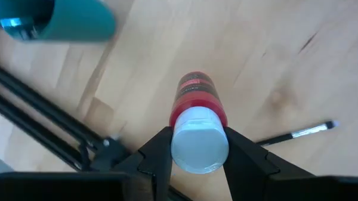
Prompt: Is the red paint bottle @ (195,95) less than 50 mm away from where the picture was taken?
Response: no

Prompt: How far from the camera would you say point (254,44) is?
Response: 253 mm

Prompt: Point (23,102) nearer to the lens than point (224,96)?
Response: no

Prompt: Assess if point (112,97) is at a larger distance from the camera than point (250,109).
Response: yes

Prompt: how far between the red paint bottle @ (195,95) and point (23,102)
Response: 398 mm

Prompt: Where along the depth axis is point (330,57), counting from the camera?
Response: 234 mm

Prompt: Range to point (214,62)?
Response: 270 mm

